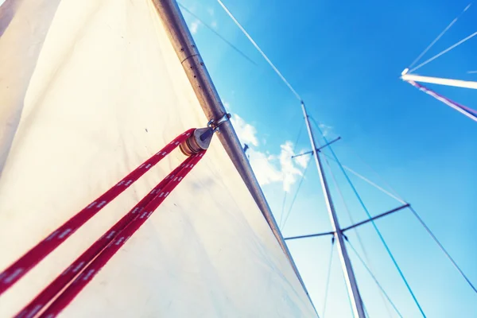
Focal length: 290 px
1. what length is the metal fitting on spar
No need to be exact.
I'd say 6 inches.
